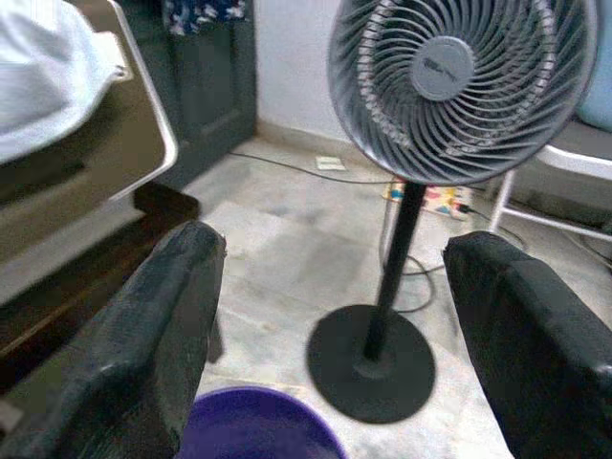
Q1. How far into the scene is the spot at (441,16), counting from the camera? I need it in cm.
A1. 37.7 cm

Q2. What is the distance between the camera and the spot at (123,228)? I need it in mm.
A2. 552 mm

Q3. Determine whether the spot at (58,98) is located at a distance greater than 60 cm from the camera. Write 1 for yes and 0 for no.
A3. 0

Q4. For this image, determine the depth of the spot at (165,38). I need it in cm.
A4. 108.0 cm

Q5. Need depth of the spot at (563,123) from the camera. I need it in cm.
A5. 36.4 cm

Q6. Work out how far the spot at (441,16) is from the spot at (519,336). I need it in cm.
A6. 39.2 cm

